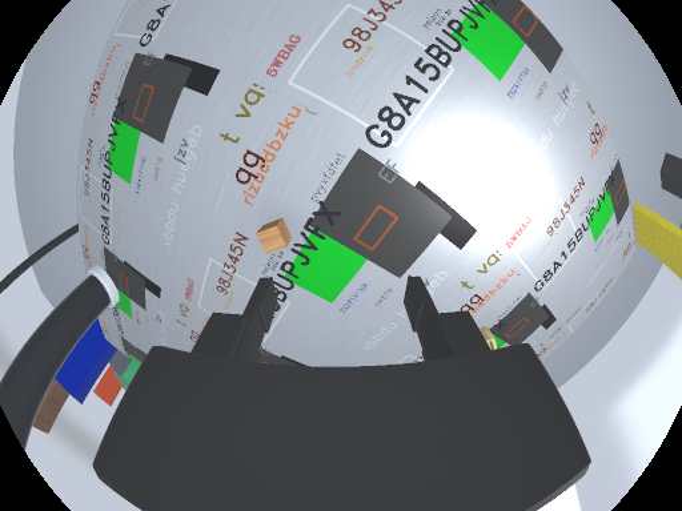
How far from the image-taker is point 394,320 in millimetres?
274

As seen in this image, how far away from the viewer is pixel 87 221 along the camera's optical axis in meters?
0.218

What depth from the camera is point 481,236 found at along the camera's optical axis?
214 mm

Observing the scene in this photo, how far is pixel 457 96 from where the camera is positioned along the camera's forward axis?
15.1 centimetres

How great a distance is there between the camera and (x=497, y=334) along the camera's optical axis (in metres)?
0.291

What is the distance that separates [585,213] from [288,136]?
0.383 metres

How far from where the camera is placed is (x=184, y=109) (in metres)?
0.159

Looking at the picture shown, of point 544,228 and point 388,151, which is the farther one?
point 544,228

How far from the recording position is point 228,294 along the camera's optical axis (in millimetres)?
266

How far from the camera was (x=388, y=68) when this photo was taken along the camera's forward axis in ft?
0.475

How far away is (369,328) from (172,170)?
29.7cm

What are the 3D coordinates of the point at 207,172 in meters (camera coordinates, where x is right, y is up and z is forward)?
(-0.132, 0.082, 0.192)

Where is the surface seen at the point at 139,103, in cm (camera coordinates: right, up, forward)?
(-22.6, 17.1, 14.7)

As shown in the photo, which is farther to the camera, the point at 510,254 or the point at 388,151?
the point at 510,254

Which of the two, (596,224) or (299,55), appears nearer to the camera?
(299,55)

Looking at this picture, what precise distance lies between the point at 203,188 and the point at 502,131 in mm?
301

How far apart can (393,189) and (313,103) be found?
10.3 cm

